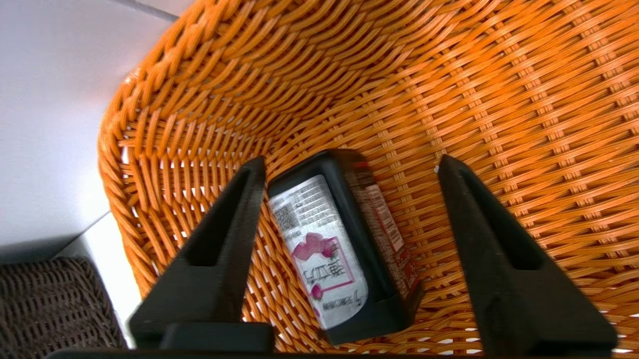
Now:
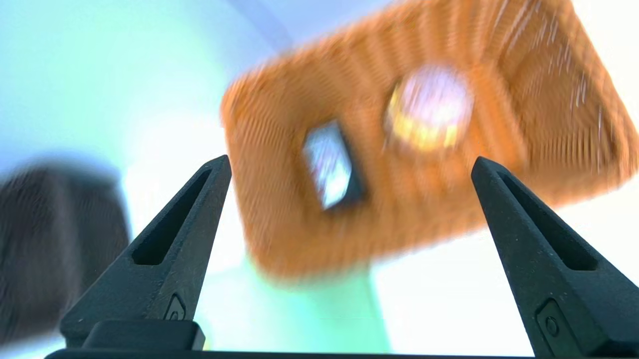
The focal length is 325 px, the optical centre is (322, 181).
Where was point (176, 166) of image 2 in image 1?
hidden
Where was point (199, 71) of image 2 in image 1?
[56, 144]
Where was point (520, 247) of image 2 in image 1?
on the gripper
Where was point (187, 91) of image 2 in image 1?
[72, 169]
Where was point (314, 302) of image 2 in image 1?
out of view
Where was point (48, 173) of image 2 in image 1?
out of view
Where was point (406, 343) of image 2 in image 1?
out of view
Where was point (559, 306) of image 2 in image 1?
on the gripper
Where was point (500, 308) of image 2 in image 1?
out of view
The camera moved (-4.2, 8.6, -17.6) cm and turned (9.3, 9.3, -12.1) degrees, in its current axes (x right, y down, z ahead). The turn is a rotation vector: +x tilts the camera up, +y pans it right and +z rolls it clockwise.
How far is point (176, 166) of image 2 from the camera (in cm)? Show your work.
Match in image 1: hidden, so can't triangulate
Estimated depth ≈ 44.3 cm
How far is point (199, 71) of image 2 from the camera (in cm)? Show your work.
Match in image 1: (56, 144)
Lens distortion: small
With the camera's turn undone = (56, 144) rotated by (-9.3, -9.3, 12.1) degrees = (-28, 126)
Shift in x = -28 - 199 = -227 px
Pixels from centre = -28 - 322 = -350 px
Depth = (focal length * move right - pixels from centre * move ahead) / shift = (325 * (-4.2) - (-350) * (-17.6)) / (-227) = (-1365 - 6160) / (-227) = -7525 / (-227) = 33.1 cm
